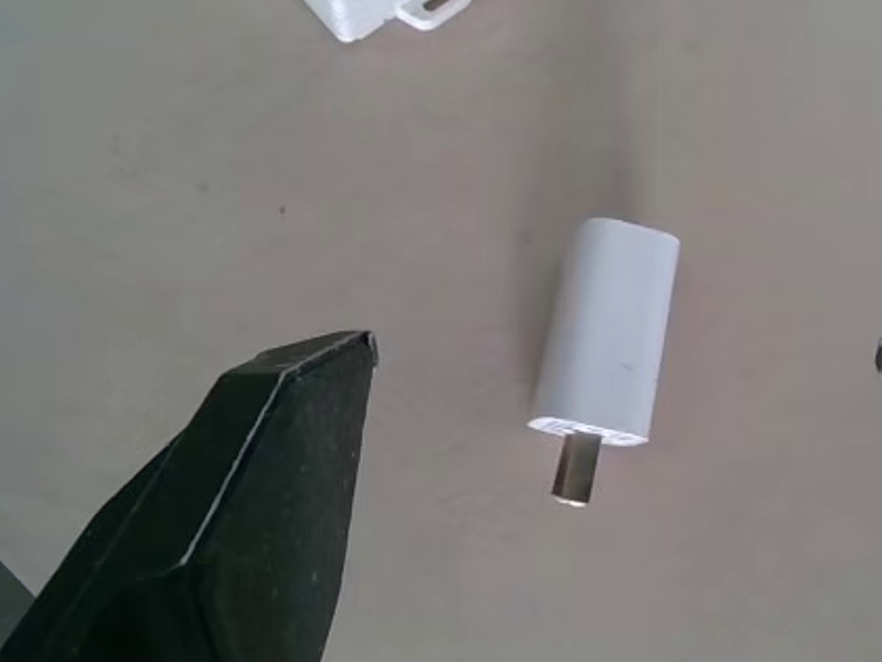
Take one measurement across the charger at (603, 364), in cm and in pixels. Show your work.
Real size ≈ 2.7 cm
Edges: (544, 352), (657, 375)
Size in the image = √((657 - 544)² + (375 - 352)²) = 115 px
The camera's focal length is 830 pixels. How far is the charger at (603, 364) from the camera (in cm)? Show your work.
Depth = focal length · real size / size in the image = 830 · 2.7 / 115 = 19.5 cm
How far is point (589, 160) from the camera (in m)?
0.23
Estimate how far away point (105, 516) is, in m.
0.06
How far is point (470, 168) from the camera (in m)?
0.23
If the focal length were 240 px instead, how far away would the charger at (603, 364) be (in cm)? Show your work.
Depth = focal length · real size / size in the image = 240 · 2.7 / 115 = 5.6 cm
